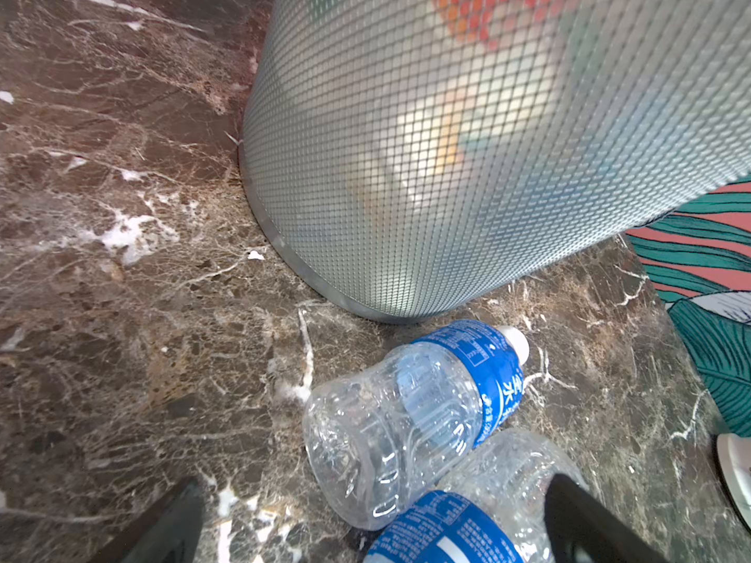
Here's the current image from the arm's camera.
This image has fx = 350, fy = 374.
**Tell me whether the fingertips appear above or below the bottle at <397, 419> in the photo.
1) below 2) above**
1)

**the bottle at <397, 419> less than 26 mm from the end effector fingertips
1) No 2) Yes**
1)

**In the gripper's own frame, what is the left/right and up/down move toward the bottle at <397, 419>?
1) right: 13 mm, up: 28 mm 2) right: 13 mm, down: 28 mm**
2)

